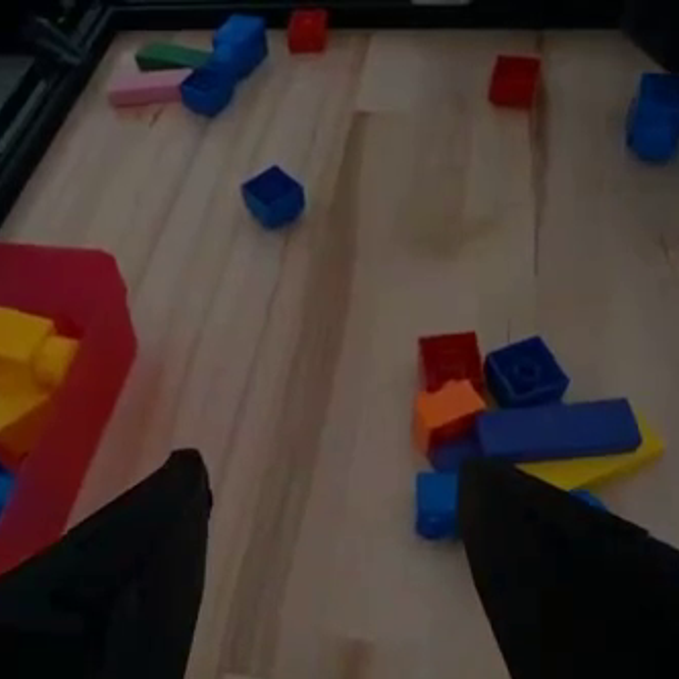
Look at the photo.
Question: To push the orange block located at x=449, y=406 off the farther of the photo's left and right edges, which side of it do I poke, left or right?
Answer: right

Question: If something is placed just right of the orange block located at x=449, y=406 in the picture, is it on the side of the orange block located at x=449, y=406 that faces the small blue block located at x=580, y=429?
Answer: yes

